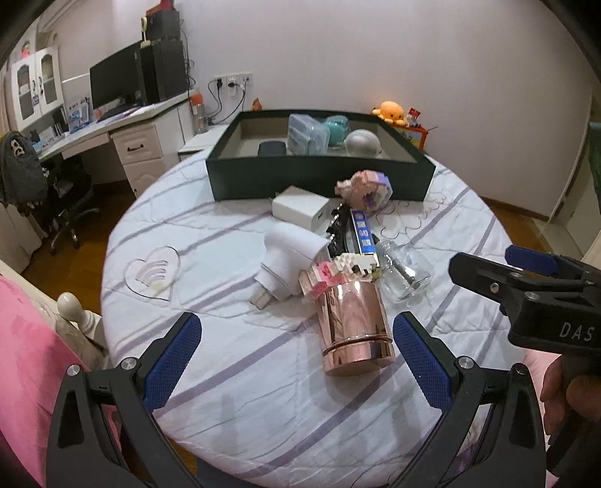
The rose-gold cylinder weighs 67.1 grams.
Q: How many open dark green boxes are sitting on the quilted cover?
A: Just one
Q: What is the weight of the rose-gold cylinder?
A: 67.1 grams
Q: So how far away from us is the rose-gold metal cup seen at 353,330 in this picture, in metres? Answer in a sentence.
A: The rose-gold metal cup seen at 353,330 is at a depth of 0.122 meters.
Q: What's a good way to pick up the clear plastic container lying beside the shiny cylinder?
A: Grip it gently around its sides so the thin clear plastic doesn't get crushed.
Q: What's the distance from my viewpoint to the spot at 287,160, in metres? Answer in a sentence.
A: From the viewpoint of this photo, the spot at 287,160 is 0.236 meters away.
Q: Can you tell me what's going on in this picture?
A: A gripper with blue-padded jaws is reaching toward a cluster of small items, including a shiny rose-gold cylinder, on a bed-like surface covered in white striped quilted fabric, with an open dark green box behind them and a desk in the background.
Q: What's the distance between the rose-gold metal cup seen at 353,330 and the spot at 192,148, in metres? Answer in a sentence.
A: Between the rose-gold metal cup seen at 353,330 and the spot at 192,148, the distance is 1.278 meters.
